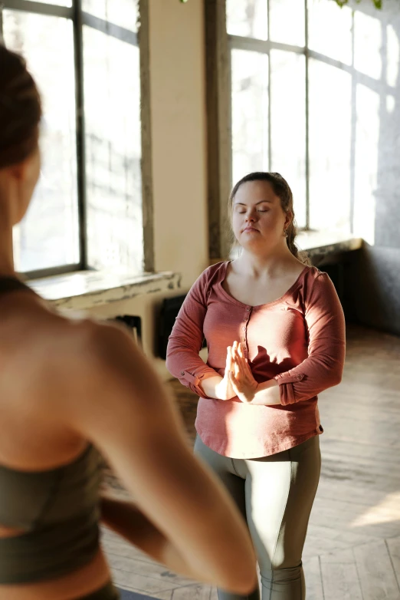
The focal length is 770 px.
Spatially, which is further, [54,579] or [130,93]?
[130,93]

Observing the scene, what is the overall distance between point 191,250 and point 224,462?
381 cm

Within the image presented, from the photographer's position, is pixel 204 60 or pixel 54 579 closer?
pixel 54 579

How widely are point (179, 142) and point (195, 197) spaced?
1.45 feet

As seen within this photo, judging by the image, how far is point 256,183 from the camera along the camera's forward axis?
223 cm

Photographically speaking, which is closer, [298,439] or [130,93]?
[298,439]

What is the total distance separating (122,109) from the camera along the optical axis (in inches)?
201

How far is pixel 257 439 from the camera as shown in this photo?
6.72 ft

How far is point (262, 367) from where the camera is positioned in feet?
6.90

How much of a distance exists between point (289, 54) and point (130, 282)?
3874mm

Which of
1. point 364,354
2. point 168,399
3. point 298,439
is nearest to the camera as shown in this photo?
point 168,399

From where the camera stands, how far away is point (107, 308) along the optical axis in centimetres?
498

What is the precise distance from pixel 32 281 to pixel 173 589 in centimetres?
252

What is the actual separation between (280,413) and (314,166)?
6449mm

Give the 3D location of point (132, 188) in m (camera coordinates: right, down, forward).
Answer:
(-0.46, -0.75, 5.20)

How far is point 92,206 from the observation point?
529 centimetres

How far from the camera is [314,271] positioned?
216 cm

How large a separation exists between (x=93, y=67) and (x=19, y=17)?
2.01ft

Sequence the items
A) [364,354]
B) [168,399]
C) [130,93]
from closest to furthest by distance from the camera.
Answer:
[168,399]
[130,93]
[364,354]

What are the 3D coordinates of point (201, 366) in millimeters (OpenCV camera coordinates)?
(3, 186, 2172)

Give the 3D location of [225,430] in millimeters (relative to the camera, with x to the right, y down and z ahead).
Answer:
(69, 351, 2094)

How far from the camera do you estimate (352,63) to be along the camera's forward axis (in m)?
7.73

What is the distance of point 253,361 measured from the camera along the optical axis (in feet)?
6.92
